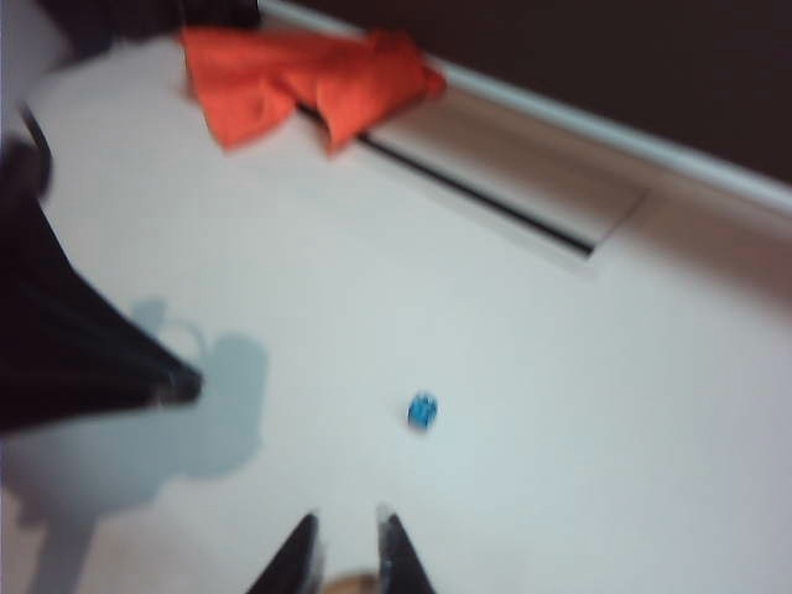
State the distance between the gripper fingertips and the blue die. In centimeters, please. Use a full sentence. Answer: The blue die lies roughly 18.6 cm from the fingertips.
